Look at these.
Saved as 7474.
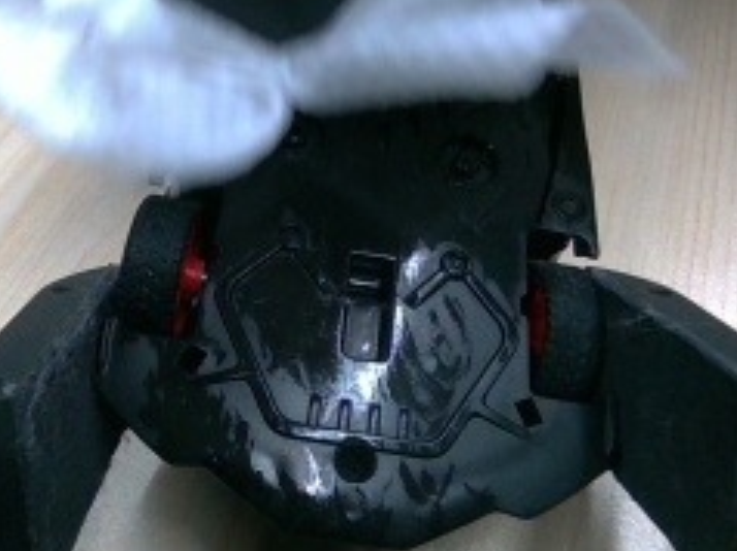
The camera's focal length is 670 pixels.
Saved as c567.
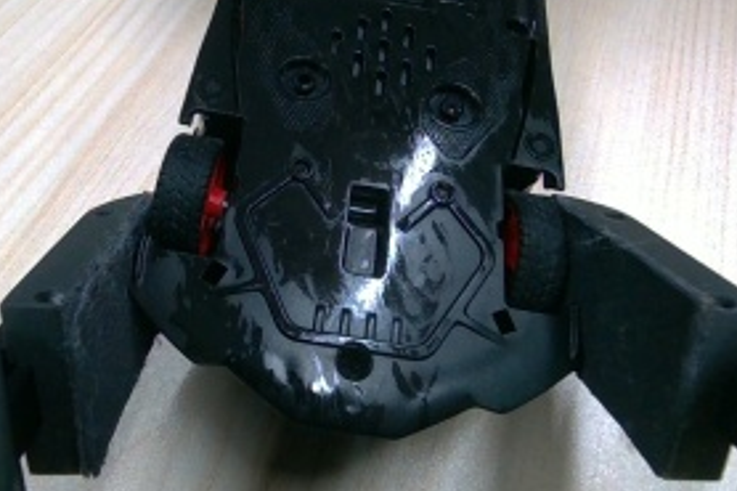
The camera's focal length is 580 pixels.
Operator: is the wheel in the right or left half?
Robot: left
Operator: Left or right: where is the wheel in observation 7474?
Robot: left
